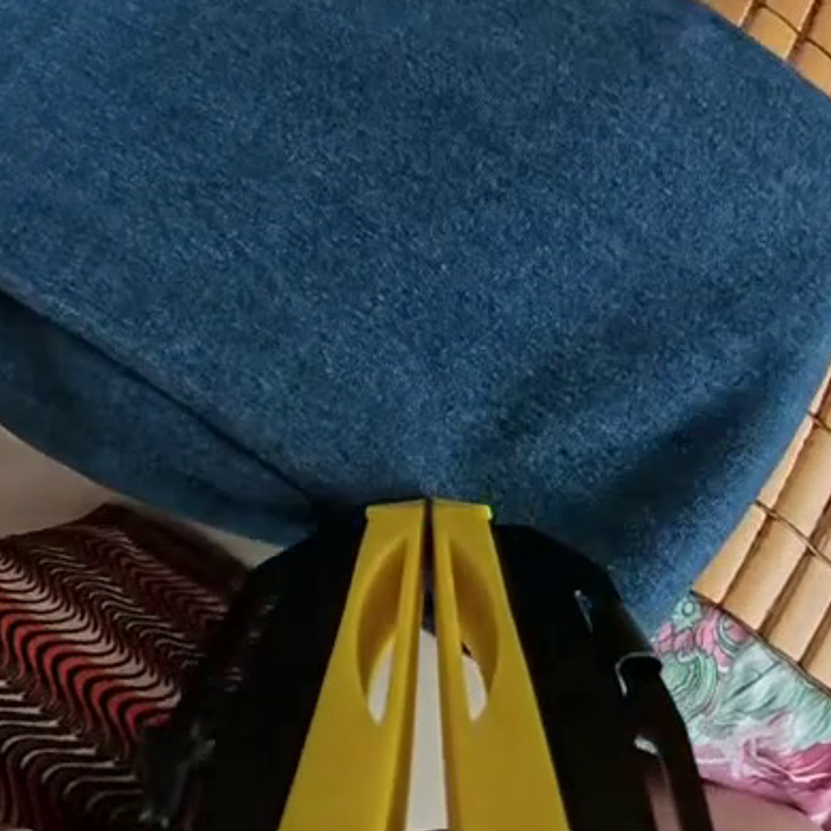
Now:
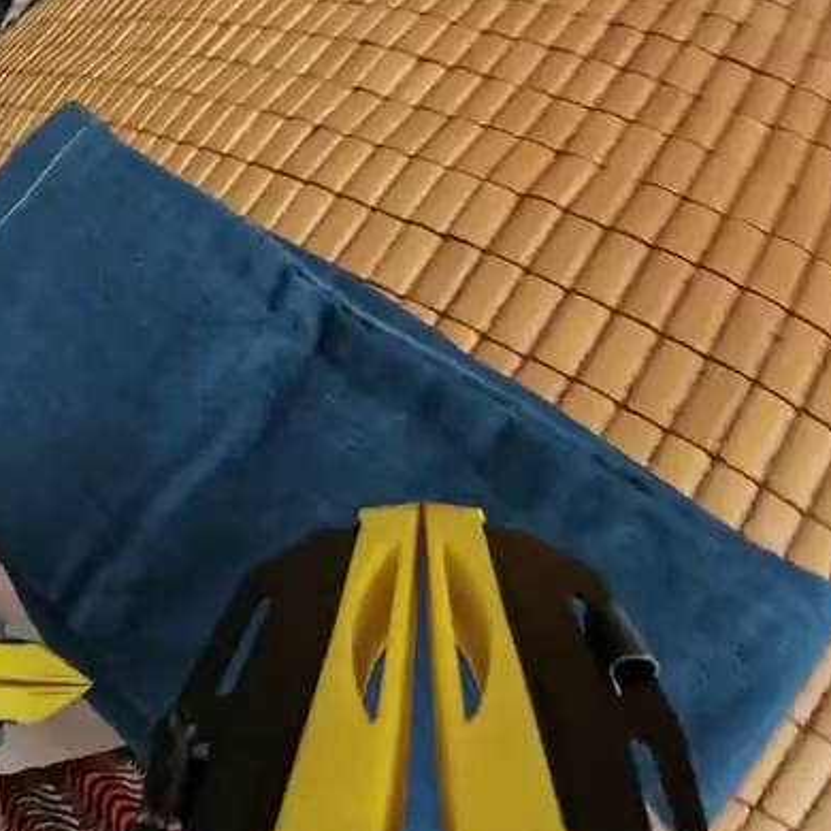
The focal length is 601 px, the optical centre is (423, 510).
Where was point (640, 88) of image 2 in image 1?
out of view
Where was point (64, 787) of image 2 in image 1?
out of view
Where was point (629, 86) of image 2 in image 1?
out of view
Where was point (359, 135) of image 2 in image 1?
out of view
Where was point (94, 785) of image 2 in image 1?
out of view
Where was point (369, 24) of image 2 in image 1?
out of view
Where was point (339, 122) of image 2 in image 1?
out of view
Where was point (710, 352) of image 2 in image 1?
out of view
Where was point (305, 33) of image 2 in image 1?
out of view
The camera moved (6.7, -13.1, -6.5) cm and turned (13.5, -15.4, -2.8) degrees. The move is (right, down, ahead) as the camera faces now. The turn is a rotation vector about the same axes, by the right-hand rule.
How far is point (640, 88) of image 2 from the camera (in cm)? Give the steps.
In image 1: out of view, so can't triangulate
Depth ≈ 31.9 cm
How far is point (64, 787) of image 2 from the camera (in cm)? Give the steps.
In image 1: out of view, so can't triangulate
Depth ≈ 48.9 cm
